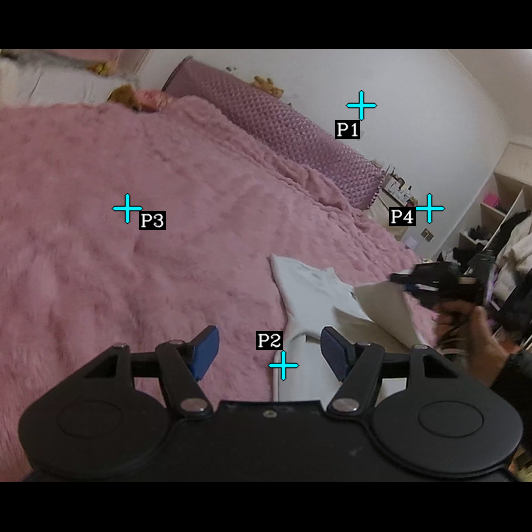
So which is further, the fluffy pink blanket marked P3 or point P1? point P1
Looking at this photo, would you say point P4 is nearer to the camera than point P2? nope
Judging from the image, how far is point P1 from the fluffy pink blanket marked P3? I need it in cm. 237.4 cm
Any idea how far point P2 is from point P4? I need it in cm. 276.4 cm
